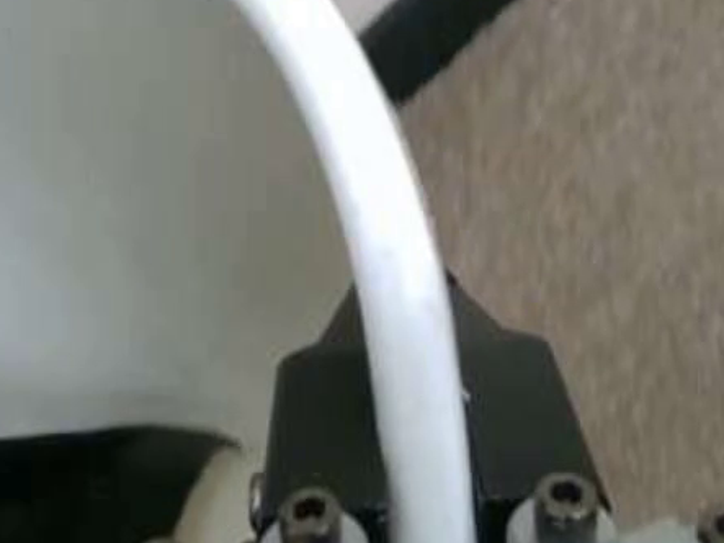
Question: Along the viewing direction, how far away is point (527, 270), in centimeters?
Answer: 43.7 centimeters.

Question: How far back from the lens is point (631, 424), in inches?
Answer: 15.2 inches.

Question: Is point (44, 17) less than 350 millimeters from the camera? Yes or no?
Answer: Yes.

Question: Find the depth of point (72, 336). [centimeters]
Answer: 22.0 centimeters.

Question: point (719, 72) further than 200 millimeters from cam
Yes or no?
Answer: Yes.

